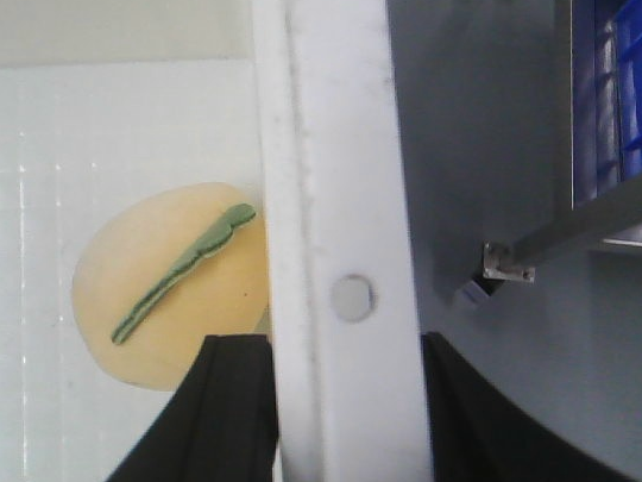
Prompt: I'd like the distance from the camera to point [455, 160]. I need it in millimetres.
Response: Around 1165 millimetres.

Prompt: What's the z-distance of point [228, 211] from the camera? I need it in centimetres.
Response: Around 25.6 centimetres.

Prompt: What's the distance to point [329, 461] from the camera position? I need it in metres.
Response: Around 0.080 metres.

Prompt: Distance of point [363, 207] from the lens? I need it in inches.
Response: Around 3.4 inches.

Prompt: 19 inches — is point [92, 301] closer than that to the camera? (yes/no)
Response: Yes.

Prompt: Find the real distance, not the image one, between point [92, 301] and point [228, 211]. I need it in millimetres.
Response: Around 76 millimetres.

